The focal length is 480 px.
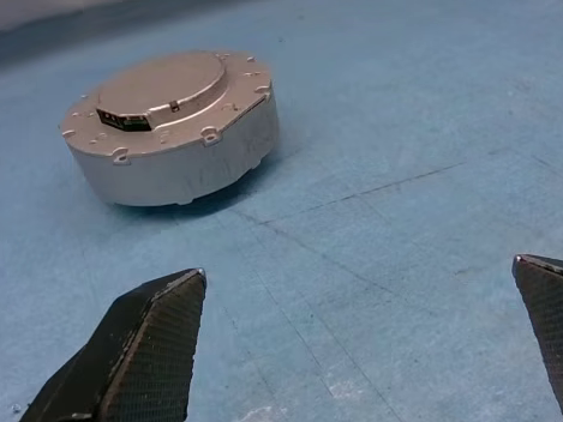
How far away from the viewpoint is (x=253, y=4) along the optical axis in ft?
1.431

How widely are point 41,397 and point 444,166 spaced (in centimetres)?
18.5

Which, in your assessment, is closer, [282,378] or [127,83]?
[282,378]

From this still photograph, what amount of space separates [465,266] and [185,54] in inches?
6.44

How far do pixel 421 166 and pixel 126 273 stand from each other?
0.135 m

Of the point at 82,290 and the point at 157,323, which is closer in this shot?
the point at 157,323

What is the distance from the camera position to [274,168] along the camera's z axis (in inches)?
9.00

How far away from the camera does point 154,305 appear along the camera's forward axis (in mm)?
82

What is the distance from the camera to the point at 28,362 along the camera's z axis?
0.164 metres

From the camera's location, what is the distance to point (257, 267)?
0.180 meters

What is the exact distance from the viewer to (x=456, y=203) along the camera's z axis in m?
0.190

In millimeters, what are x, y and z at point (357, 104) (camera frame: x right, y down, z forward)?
(43, -60, 265)

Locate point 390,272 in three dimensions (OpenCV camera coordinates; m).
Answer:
(0.039, 0.023, 0.167)

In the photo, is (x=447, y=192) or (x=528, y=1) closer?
(x=447, y=192)

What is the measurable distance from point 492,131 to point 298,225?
4.44 inches

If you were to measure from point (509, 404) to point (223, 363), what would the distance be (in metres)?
0.085

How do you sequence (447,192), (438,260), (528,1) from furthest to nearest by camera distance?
(528,1), (447,192), (438,260)

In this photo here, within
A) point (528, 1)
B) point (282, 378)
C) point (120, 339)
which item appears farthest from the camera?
point (528, 1)

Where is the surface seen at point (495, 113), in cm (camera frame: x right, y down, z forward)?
(11.2, -5.1, 23.8)

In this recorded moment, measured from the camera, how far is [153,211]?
21.7 cm

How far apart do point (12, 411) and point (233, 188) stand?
11.9 cm

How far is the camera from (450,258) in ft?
0.552

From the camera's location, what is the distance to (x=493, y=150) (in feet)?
0.703
